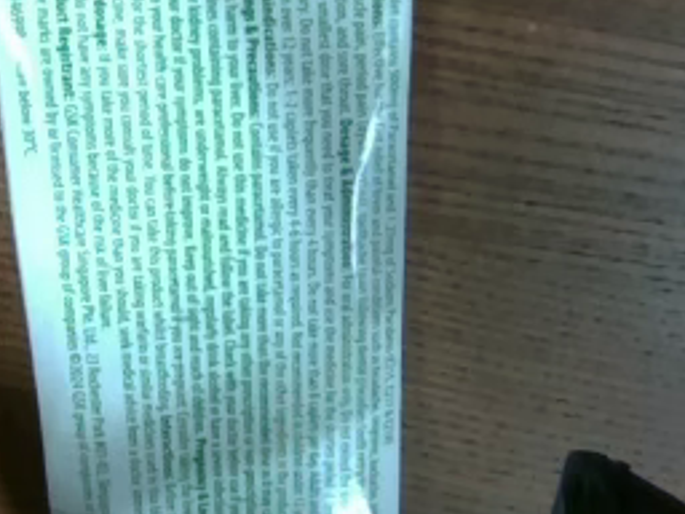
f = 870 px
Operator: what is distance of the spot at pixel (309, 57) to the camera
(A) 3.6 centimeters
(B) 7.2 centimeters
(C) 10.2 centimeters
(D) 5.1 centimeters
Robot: (C)
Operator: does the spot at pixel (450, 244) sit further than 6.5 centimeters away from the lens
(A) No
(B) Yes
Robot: (B)
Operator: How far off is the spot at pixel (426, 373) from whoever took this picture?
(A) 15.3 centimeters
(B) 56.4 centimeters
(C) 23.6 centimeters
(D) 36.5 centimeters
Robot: (A)
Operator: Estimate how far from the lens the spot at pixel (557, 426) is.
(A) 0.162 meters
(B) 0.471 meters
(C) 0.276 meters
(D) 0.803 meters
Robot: (A)
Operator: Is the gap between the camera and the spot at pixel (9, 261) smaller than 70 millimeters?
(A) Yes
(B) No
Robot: (B)
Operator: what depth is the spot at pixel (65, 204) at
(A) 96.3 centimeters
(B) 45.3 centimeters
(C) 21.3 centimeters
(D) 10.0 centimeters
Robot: (D)
